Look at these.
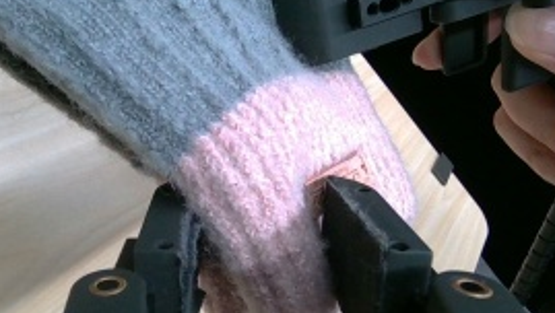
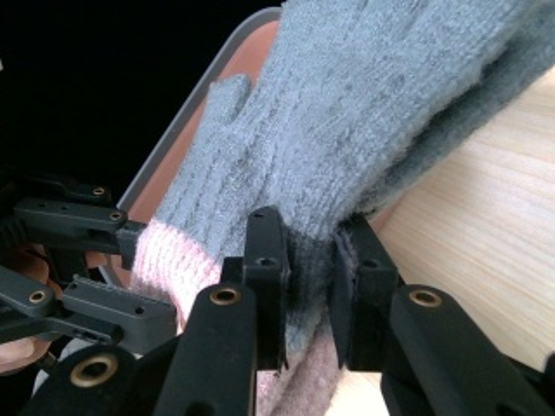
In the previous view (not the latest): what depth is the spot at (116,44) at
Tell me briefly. About 0.099 m.
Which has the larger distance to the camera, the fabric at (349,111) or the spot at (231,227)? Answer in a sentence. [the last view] It's the spot at (231,227).
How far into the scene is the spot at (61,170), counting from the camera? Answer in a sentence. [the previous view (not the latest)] It's 0.225 m away.
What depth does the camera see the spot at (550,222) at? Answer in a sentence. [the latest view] It's roughly 0.228 m from the lens.
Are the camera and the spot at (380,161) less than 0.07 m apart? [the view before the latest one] No.
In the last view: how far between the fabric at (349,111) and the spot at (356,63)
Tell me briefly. Close to 0.017 m.
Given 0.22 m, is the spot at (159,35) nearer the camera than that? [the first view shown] Yes.
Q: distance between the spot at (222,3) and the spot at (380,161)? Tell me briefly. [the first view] Around 0.059 m.
